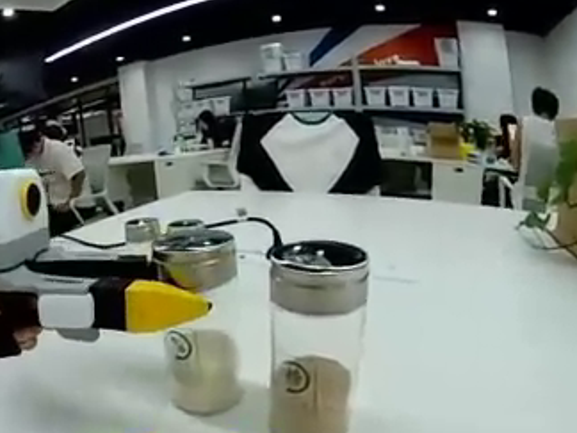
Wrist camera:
the spot at [129, 88] depth from viewpoint (meters)	5.2
depth reading for the spot at [317, 100] (meters)	5.2
foreground pick, the spot at [88, 107] vs the spot at [205, 401]	spot at [205, 401]
the lighter jar at [198, 328] depth (from camera) (meters)	0.2
